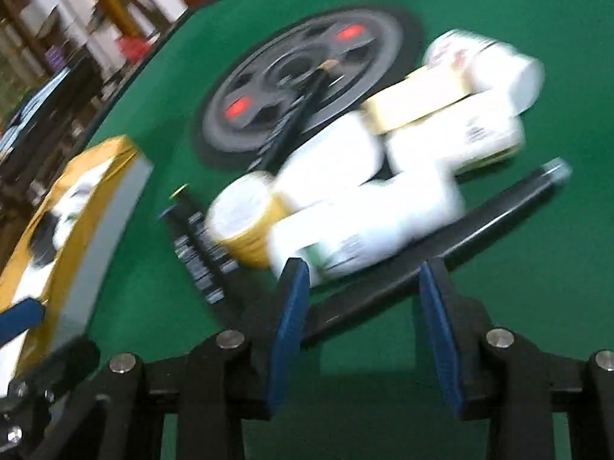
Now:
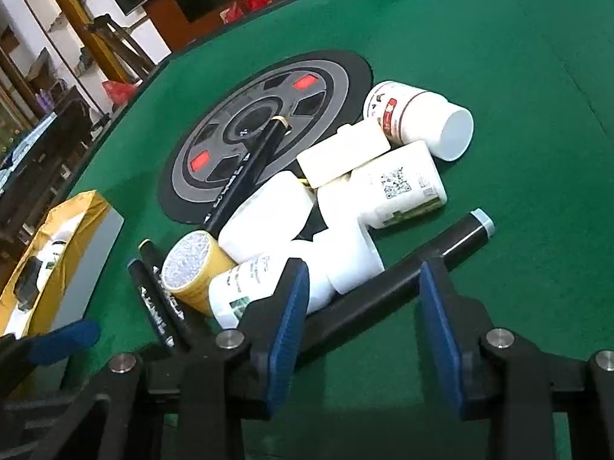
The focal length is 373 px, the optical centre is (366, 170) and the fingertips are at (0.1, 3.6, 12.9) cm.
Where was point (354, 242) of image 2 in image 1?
[433, 186]
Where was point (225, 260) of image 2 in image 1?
[281, 207]
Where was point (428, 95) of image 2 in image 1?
[501, 46]
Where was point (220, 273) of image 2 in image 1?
[278, 220]
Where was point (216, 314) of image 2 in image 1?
[272, 265]
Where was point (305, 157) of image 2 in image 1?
[375, 101]
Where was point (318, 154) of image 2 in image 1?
[389, 99]
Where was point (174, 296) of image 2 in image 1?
[224, 245]
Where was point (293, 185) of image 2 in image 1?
[356, 131]
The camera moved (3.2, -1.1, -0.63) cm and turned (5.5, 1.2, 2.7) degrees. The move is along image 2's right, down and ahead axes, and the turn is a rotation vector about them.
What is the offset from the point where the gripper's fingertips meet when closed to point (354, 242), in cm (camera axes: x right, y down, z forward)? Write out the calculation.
Match in image 1: (433, 186)
Lens distortion: small
Without the rotation = (433, 186) rotated by (-5.5, -1.2, -2.7) degrees = (427, 219)
Disparity in x = 427 - 354 = 73 px
Pixels from centre = 427 - 366 = 61 px
Depth = (focal length · move right - pixels from centre · move ahead) / disparity = (373 · 3.2 - 61 · (-0.63)) / 73 = (1193.6 - (-38.43)) / 73 = 1232.03 / 73 = 16.9 cm
Right of the camera = (x - centre x) · depth / focal length = (354 - 366) · 16.9 / 373 = -0.5 cm
Down from the camera = (y - centre y) · depth / focal length = (242 - 170) · 16.9 / 373 = 3.3 cm
From the fingertips = (right, down, depth) - fingertips = (-0.5, 3.3, 16.9) - (0.1, 3.6, 12.9) = (-0.6, -0.3, 4.0) cm
Between the fingers? no
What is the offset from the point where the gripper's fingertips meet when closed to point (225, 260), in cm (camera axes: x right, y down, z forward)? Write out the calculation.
Match in image 1: (281, 207)
Lens distortion: too large to triangulate
Depth by eye ≈ 18.3 cm
Right of the camera ≈ -7.5 cm
Down from the camera ≈ 4.8 cm
From the fingertips = (right, down, depth) - fingertips = (-7.5, 4.8, 18.3) - (0.1, 3.6, 12.9) = (-7.6, 1.2, 5.4) cm
Between the fingers? no
